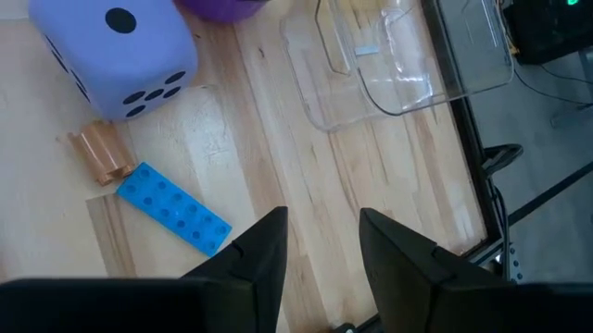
Prompt: Tell me the distance from the camera to the small blue brick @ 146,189.
A) 6.7 centimeters
B) 24.7 centimeters
C) 3.5 centimeters
D) 12.8 centimeters
Response: B

Prompt: teleop check: sideways distance from claw to the small blue brick?
A) left by 13.4 centimeters
B) right by 13.4 centimeters
Response: A

Prompt: For the TCP to reach the purple die @ 120,42, what translation is needed in the TCP frame?
A) right by 12.2 centimeters; up by 6.4 centimeters; forward by 10.9 centimeters
B) right by 12.2 centimeters; down by 6.4 centimeters; forward by 10.9 centimeters
C) left by 12.2 centimeters; down by 6.4 centimeters; forward by 10.9 centimeters
D) left by 12.2 centimeters; up by 6.4 centimeters; forward by 10.9 centimeters
Response: D

